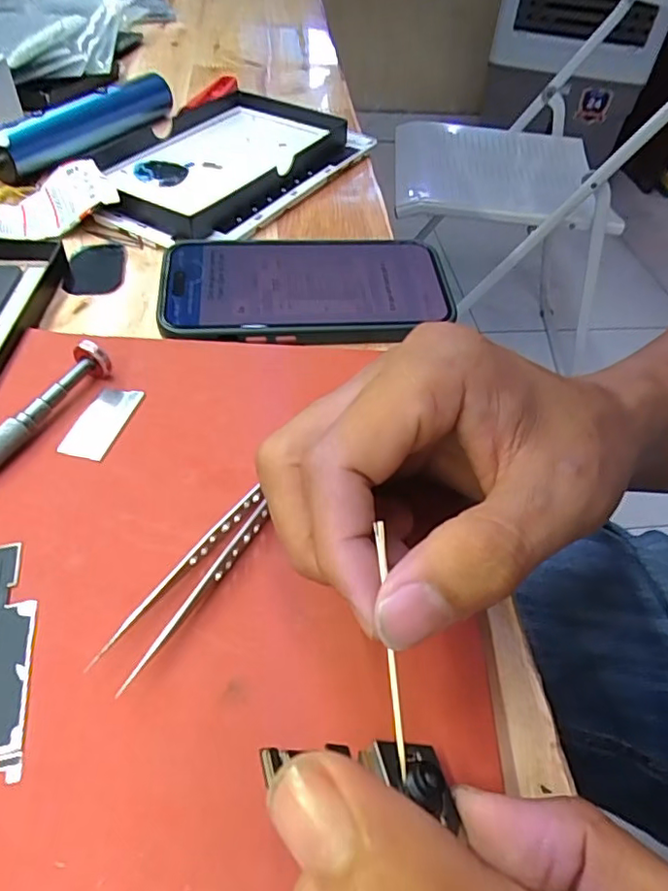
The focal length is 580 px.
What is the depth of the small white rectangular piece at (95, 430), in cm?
23.9
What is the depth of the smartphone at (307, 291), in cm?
30.2
